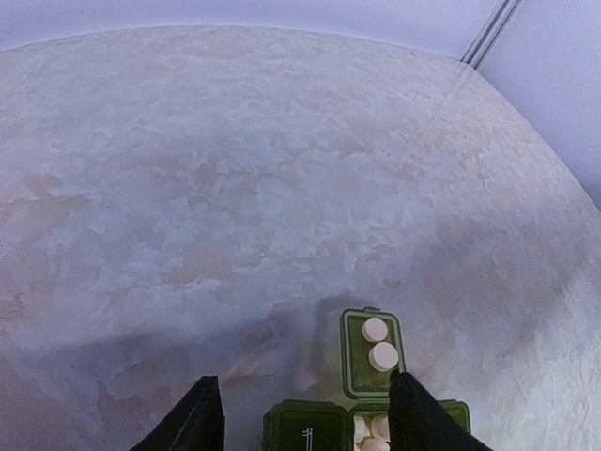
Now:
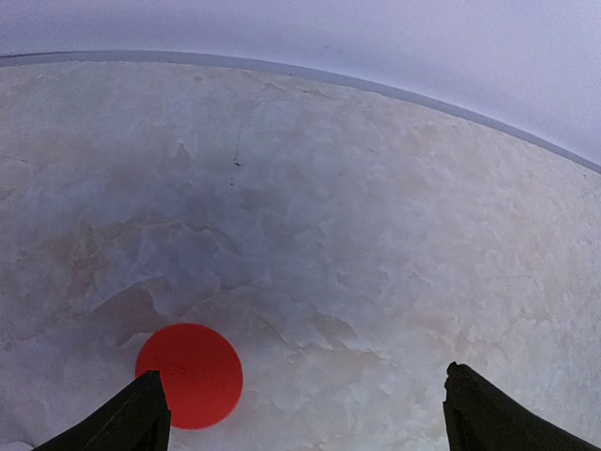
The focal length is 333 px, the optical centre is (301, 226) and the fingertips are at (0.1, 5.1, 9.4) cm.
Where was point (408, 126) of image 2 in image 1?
[154, 39]
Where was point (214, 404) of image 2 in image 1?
out of view
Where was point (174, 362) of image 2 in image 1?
out of view
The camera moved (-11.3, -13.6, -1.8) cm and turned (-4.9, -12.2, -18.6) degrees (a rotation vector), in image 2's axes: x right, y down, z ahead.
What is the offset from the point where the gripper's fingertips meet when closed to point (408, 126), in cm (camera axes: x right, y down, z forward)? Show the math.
Same point in image 1: (154, 39)
Lens distortion: too large to triangulate
Depth ≈ 27.5 cm
Right of the camera ≈ 9.5 cm
Down from the camera ≈ -8.8 cm
Offset = (right, down, depth) - fingertips = (9.5, -8.8, 27.5) - (0.1, 5.1, 9.4) = (9.4, -13.9, 18.1) cm
Would the fingertips close on that exact spot? no
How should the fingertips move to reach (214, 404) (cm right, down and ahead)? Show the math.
Same point in image 1: out of view, so can't triangulate
Depth ≈ 13.4 cm
Right of the camera ≈ -4.0 cm
Down from the camera ≈ 8.2 cm
Offset = (right, down, depth) - fingertips = (-4.0, 8.2, 13.4) - (0.1, 5.1, 9.4) = (-4.1, 3.1, 4.0) cm
Would the fingertips close on that exact spot? no
